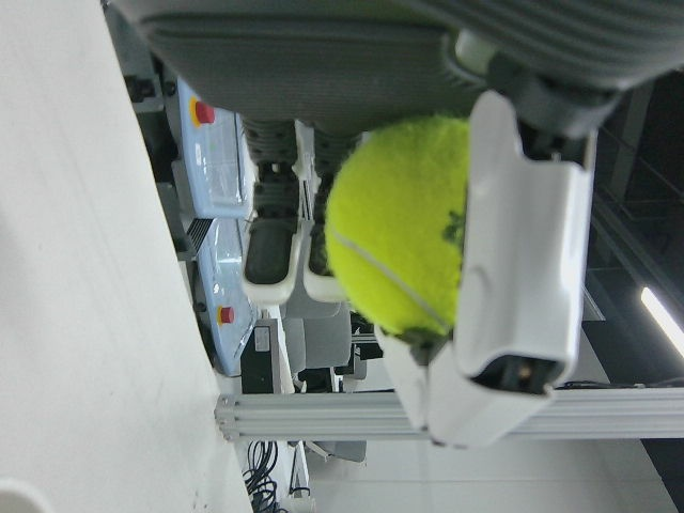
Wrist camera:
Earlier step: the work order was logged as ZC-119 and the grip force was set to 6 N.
### Depth of pixel (615, 416) from the viewer? Round it.
~61 centimetres.

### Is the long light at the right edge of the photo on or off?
The long light is on.

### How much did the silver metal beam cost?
Can't tell from the photo.

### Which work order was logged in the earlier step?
The work order logged was ZC-119.

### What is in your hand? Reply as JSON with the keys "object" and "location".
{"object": "yellow-green tennis ball", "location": "in your hand"}

### does the ball at (402, 230) sit further than 20 centimetres away from the lens
No.

